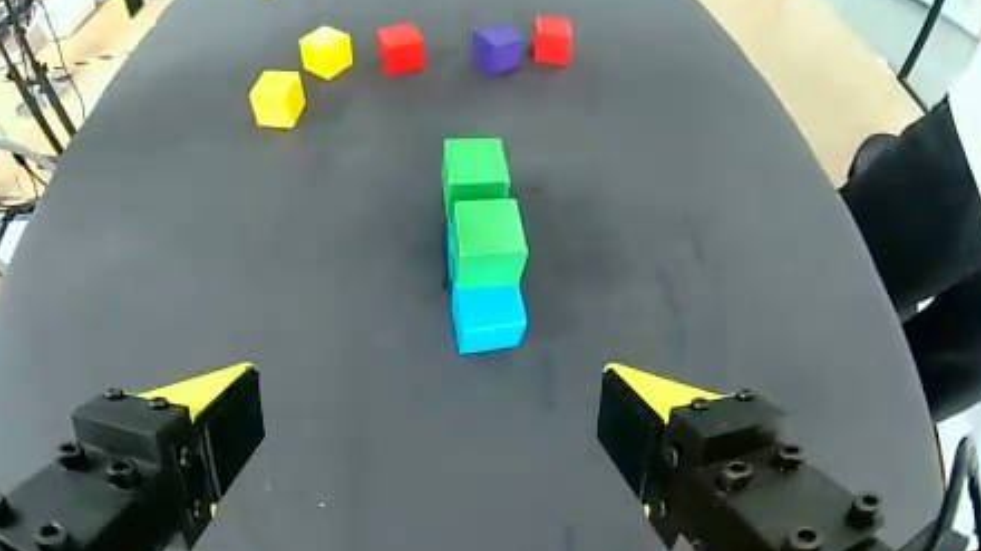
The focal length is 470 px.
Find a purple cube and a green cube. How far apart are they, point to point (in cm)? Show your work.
Purple cube: at (500, 45), depth ≈ 35.6 cm
Green cube: at (489, 257), depth ≈ 20.0 cm
Offset across the image ≈ 15.1 cm
Depth offset = 35.6 − 20.0 = 15.6 cm
Straight-line distance = √(offset across the image² + depth offset²) = √(15.1² + 15.6²) = 21.7 cm
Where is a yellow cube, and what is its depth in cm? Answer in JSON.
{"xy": [277, 99], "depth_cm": 31.3}
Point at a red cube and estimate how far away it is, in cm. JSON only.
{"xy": [400, 43], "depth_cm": 35.7}
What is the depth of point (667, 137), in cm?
33.3
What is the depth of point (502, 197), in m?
0.228
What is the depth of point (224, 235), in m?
0.270
